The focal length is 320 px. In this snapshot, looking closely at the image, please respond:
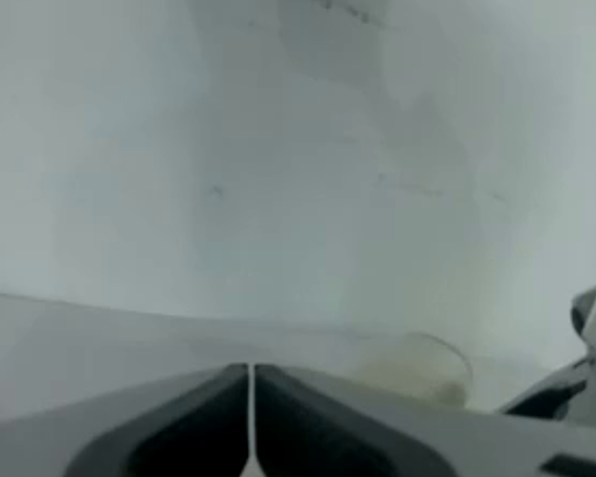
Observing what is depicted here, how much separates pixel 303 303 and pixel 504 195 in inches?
11.61

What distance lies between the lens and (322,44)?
0.255 metres

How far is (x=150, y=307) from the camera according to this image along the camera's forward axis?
0.907ft

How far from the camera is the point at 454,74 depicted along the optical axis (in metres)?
0.311

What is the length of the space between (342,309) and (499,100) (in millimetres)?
309

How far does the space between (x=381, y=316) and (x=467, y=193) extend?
0.174 meters

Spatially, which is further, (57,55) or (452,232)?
(452,232)

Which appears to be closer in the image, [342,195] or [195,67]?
[195,67]

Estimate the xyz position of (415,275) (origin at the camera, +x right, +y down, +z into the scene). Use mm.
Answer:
(134, 43, 367)

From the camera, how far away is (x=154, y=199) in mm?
249

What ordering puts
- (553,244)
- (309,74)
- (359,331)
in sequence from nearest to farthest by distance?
(309,74) < (359,331) < (553,244)

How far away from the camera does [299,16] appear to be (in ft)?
0.787

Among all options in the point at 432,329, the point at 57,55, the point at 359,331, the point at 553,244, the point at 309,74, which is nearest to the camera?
the point at 57,55

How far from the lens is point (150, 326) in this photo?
0.904 ft

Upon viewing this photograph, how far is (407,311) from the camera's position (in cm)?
37.8

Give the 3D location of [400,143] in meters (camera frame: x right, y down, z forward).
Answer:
(0.103, -0.093, 0.311)

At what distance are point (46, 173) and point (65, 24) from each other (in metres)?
0.120

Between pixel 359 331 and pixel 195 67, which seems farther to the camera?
pixel 359 331

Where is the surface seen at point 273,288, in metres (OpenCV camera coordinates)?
(-0.023, 0.048, 0.310)

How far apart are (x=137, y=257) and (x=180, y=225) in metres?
0.048

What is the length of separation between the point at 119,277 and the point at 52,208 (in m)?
0.082

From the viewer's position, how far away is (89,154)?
219mm

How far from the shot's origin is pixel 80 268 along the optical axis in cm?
24.4
